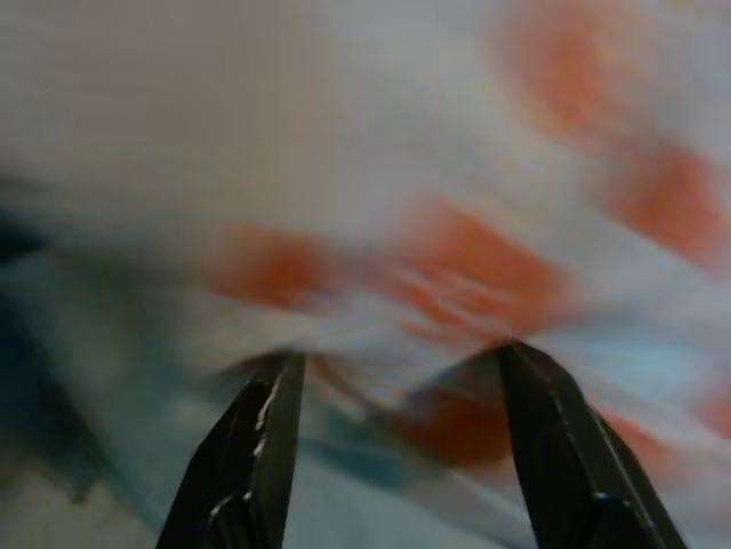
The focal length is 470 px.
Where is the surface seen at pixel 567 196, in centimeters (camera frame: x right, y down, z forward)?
(3.7, -1.5, 8.6)

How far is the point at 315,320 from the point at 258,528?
3.9cm

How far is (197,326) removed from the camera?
10.2 cm

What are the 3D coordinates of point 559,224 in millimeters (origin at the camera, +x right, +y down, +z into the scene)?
(36, -9, 88)

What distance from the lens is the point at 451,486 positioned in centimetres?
11.8

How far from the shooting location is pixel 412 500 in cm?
12.6

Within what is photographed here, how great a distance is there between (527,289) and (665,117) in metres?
0.038

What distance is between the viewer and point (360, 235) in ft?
0.284

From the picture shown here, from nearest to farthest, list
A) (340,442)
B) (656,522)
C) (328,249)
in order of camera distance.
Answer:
1. (656,522)
2. (328,249)
3. (340,442)

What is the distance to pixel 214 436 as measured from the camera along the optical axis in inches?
3.16

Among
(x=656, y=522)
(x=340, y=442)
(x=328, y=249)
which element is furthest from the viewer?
(x=340, y=442)

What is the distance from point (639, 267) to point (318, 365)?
0.224ft

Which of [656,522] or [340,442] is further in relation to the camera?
[340,442]

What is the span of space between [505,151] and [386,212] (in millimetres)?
23

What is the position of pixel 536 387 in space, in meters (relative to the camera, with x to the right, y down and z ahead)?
(0.032, 0.021, 0.088)

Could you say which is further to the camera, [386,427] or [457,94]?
[386,427]

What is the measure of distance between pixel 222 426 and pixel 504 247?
6.1cm

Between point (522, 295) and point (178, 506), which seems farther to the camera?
point (522, 295)

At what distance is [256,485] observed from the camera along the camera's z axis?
0.074 meters

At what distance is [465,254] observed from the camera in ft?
0.283

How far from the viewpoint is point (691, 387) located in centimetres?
10.3

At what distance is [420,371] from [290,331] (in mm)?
29

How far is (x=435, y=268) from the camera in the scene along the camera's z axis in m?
0.088
